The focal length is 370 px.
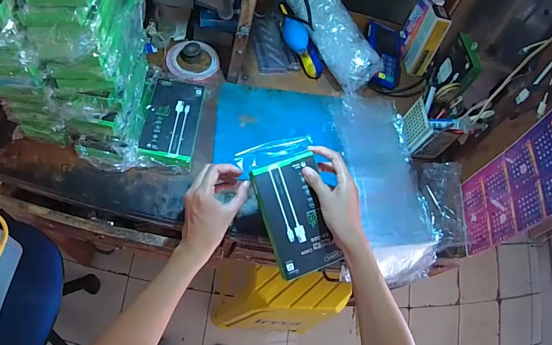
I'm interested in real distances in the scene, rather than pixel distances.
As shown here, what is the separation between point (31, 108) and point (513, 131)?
809mm

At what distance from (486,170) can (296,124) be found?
0.384 meters

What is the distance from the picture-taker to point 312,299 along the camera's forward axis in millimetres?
911

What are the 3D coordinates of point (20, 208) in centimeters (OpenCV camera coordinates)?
(-42.1, 7.6, 51.3)

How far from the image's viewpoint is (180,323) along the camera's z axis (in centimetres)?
120.3

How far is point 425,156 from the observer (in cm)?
71.7

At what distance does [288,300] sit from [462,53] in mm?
687

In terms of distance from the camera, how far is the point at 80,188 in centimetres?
53.4

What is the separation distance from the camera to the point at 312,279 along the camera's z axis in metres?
0.913

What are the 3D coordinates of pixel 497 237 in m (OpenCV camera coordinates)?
(0.391, 0.126, 0.560)

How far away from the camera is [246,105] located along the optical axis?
26.63 inches

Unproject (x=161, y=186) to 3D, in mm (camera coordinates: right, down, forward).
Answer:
(-181, 25, 574)

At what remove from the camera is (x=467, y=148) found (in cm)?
68.6

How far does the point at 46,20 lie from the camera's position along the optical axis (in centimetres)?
32.8

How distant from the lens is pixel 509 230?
1.756ft

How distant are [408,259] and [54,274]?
0.742 m

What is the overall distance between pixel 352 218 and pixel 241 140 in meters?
0.257
